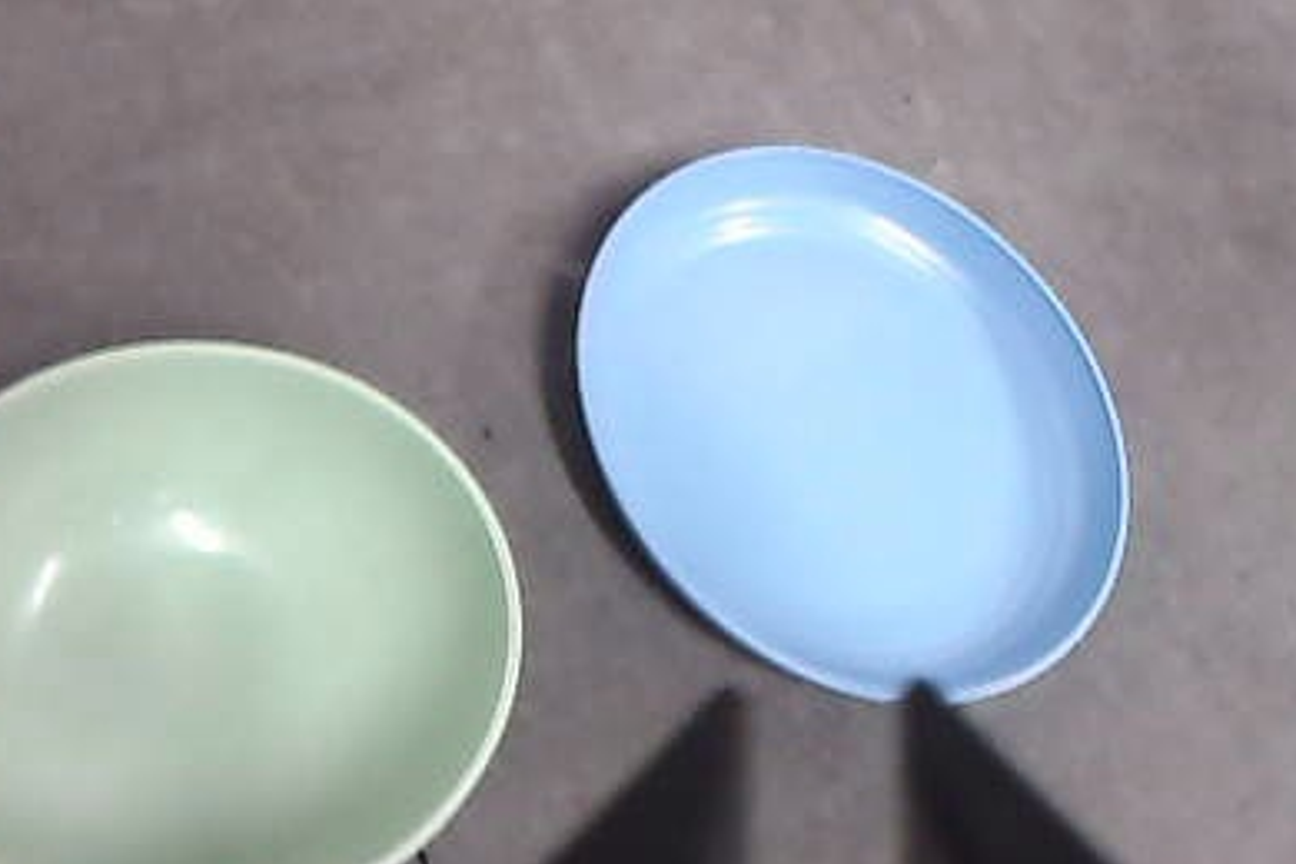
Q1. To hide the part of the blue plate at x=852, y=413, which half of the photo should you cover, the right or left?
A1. Right

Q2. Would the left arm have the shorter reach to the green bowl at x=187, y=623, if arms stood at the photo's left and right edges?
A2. Yes

